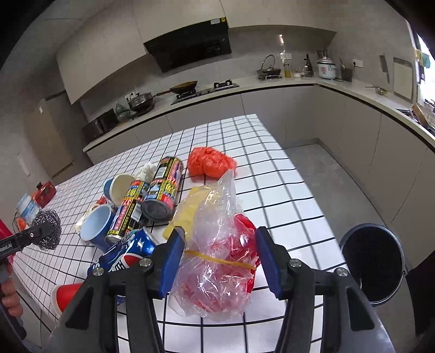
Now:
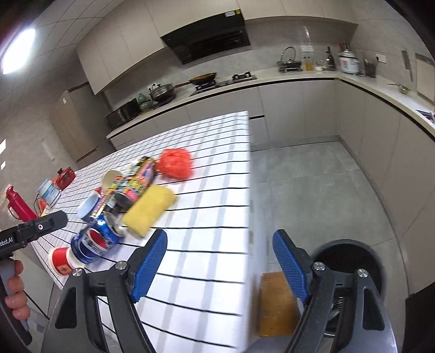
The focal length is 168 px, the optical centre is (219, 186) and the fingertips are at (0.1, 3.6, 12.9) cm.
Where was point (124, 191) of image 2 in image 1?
[158, 197]
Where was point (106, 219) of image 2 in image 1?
[149, 236]
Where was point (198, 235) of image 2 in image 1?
[284, 232]
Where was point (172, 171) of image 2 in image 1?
[216, 170]
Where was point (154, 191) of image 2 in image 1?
[203, 195]
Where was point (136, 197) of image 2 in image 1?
[172, 204]
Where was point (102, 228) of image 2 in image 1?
[147, 250]
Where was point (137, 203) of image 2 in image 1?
[183, 211]
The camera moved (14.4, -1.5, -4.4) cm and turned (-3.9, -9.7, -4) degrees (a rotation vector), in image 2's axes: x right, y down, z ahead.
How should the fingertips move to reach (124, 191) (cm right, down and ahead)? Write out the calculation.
In image 1: (158, 197)
Lens distortion: too large to triangulate
Depth by eye: about 30.6 cm
Right of the camera: about -19.5 cm
Down from the camera: about 0.9 cm
From the fingertips = (right, down, depth) - fingertips = (-19.5, 0.9, 30.6) - (0.1, 3.6, 12.9) = (-19.6, -2.7, 17.7) cm
Would closing now pinch that exact spot? no
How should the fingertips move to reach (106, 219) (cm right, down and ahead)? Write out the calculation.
In image 1: (149, 236)
Lens distortion: too large to triangulate
Depth by eye: about 24.3 cm
Right of the camera: about -19.8 cm
Down from the camera: about 5.8 cm
From the fingertips = (right, down, depth) - fingertips = (-19.8, 5.8, 24.3) - (0.1, 3.6, 12.9) = (-19.9, 2.2, 11.4) cm
Would closing now pinch that exact spot? no
